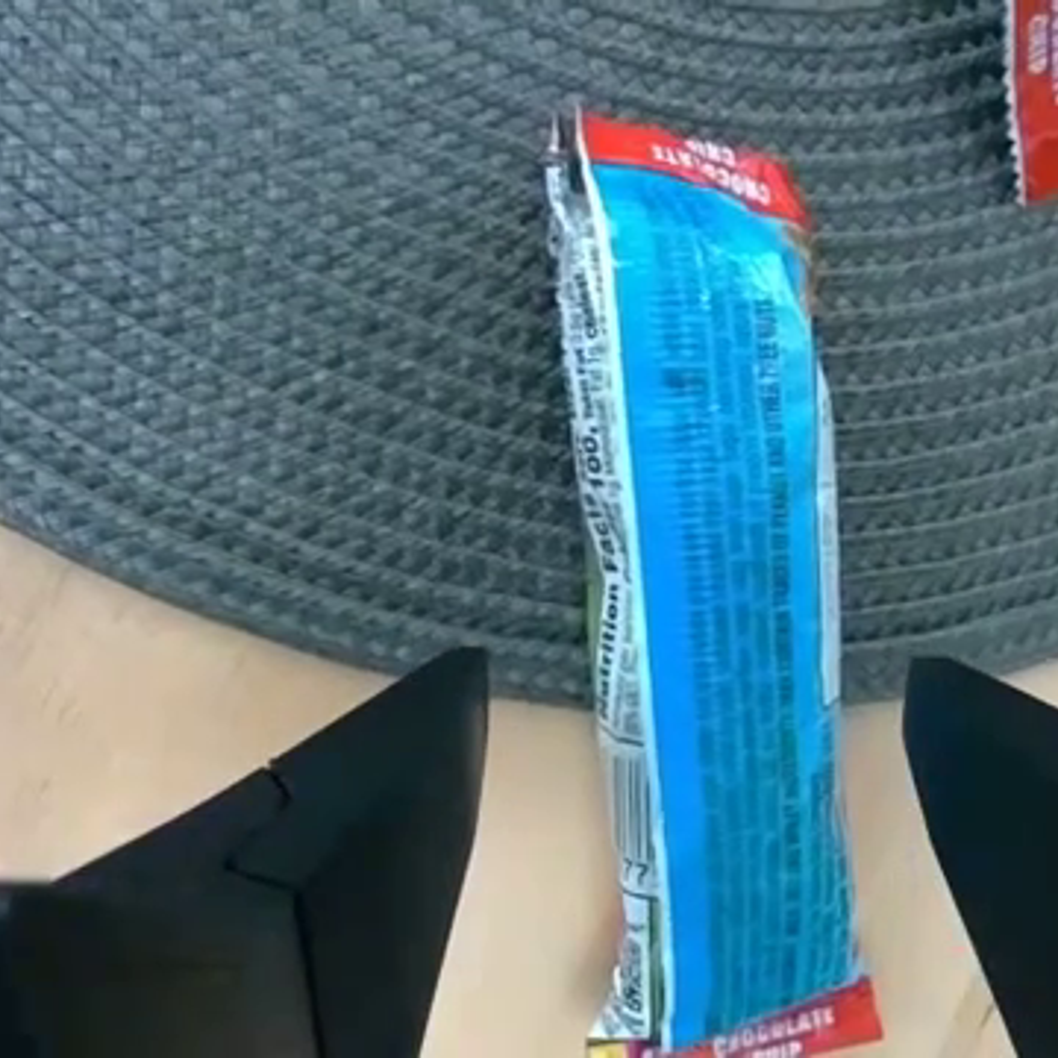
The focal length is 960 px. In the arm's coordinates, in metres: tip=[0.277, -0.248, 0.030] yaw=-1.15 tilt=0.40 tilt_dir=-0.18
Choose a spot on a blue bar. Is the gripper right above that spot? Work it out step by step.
Blue bar: at (697, 559)
Where the gripper would land: (695, 689)
Offset right in the picture ≈ 0.000 m
Offset up in the picture ≈ 0.017 m
Picture right, in the arm's axes = (cos(yaw), sin(yaw)) = (cos(-1.15), sin(-1.15)) = (0.408, -0.913)
Picture up, in the arm's axes = (-sin(yaw), cos(yaw)) = (0.913, 0.408)
Move = offset right * picture right + offset up * picture up = 0.000 * (0.408, -0.913) + 0.017 * (0.913, 0.408) = (0.016, 0.007) m
New position = tip + move = (0.277, -0.248) + (0.016, 0.007) = (0.293, -0.241) m
Distance to move = sqrt(0.016^2 + 0.007^2) = 0.017 m
Lined up (within 0.02 m)? 0.017 < 0.02, so yes
